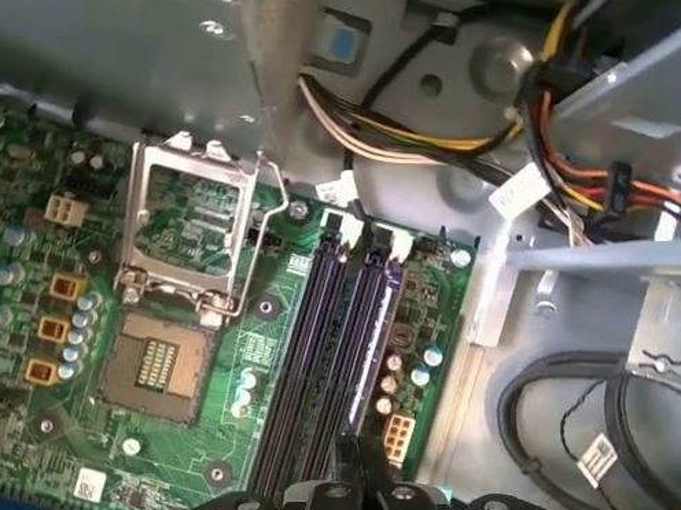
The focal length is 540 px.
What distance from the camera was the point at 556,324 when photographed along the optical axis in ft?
0.821

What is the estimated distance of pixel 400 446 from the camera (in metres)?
0.220

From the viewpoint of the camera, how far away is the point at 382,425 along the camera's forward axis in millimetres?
222

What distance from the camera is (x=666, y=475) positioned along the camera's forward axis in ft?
0.815

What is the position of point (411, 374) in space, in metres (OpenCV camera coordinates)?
(0.029, 0.050, 0.224)

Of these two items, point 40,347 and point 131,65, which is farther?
point 40,347

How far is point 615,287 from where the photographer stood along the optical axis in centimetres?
24.8

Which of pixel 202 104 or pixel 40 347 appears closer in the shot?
pixel 202 104

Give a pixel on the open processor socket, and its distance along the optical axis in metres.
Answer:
(194, 233), 0.227 metres

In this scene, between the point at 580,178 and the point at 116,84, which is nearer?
the point at 116,84

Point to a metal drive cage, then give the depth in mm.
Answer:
(651, 247), 138 mm

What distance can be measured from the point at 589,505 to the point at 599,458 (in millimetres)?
22

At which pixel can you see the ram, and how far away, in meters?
[365,351], 0.224 meters

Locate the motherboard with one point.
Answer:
[225,405]

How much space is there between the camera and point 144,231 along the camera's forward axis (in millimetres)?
224

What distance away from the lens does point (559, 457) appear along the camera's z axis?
247 mm

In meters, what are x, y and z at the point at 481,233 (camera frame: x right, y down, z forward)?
(0.062, -0.009, 0.245)

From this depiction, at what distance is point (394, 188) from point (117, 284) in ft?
0.411

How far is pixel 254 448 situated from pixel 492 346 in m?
0.112

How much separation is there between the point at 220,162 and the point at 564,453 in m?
0.199

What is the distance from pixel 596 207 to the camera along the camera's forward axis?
0.214 meters
